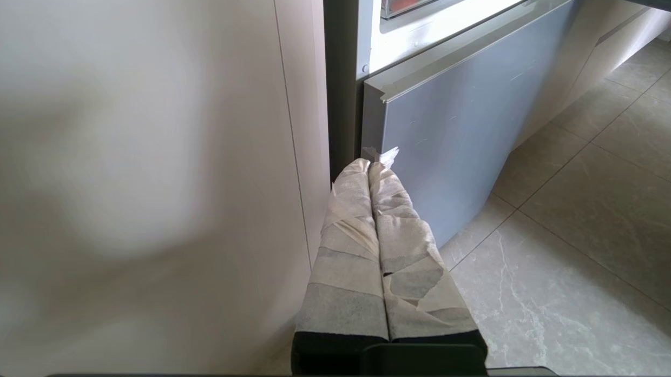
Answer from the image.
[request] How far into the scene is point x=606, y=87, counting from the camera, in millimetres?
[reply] 1880 millimetres
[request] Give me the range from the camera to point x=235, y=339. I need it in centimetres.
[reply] 79.0 centimetres
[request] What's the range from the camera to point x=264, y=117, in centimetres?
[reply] 45.7 centimetres
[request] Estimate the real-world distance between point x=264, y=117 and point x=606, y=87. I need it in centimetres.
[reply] 213.8 centimetres
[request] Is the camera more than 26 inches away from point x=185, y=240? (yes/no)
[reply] No
